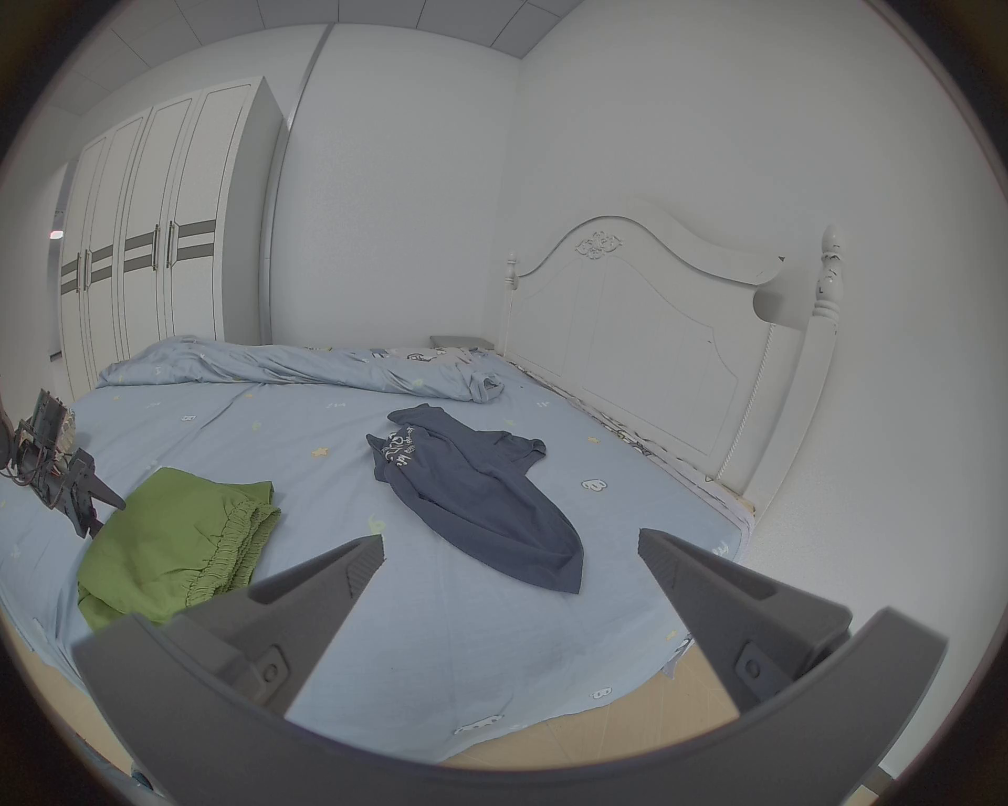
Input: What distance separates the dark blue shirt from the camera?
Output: 40.6 centimetres.
